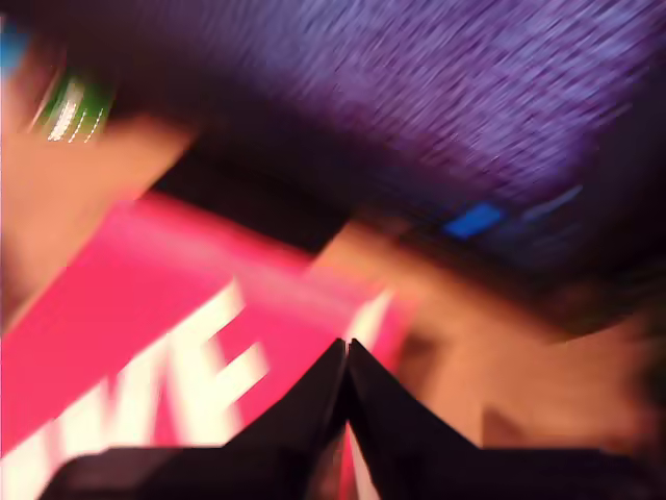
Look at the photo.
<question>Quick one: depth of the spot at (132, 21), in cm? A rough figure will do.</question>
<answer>33</answer>
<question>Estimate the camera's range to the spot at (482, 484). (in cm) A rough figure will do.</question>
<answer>5</answer>
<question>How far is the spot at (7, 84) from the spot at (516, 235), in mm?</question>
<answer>534</answer>
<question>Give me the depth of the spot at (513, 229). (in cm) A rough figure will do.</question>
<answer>28</answer>
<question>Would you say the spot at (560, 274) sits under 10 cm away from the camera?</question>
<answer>no</answer>
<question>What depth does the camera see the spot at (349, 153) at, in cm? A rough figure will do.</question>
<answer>31</answer>
